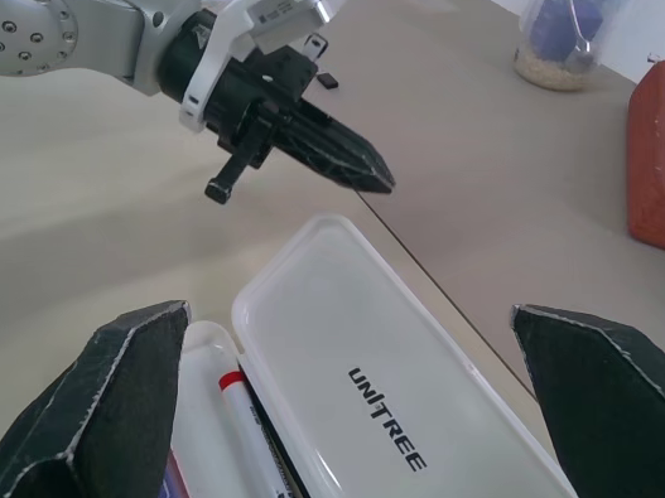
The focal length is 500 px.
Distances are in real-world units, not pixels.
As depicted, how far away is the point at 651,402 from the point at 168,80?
0.27 m

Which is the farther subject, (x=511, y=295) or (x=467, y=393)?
(x=511, y=295)

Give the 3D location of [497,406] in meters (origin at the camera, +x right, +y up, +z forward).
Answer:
(0.065, -0.062, 0.196)

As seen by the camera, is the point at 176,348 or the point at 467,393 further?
the point at 467,393

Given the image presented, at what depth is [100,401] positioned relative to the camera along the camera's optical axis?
6.1 centimetres

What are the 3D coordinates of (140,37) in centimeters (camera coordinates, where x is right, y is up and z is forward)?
(-10.0, 11.1, 25.9)

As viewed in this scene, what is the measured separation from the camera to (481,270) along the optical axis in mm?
345

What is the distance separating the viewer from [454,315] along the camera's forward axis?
1.030 ft

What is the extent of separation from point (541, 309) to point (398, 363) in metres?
0.14

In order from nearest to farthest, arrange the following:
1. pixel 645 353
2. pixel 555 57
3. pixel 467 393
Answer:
pixel 645 353
pixel 467 393
pixel 555 57

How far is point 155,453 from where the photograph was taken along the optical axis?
78 mm

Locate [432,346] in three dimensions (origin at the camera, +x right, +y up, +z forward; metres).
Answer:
(0.043, -0.042, 0.217)

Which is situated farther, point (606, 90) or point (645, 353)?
point (606, 90)

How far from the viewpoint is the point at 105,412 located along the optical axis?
0.06 metres

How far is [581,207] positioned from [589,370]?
369 mm

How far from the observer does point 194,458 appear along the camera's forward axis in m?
0.23

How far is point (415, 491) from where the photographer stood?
20.4cm

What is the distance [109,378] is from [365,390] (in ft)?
0.58

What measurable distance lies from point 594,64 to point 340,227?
43.4 cm

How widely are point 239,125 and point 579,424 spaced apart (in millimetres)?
227

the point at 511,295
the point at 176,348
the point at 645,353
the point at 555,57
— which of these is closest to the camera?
the point at 645,353

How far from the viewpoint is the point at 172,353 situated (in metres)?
0.09

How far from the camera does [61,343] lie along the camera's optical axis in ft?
0.89
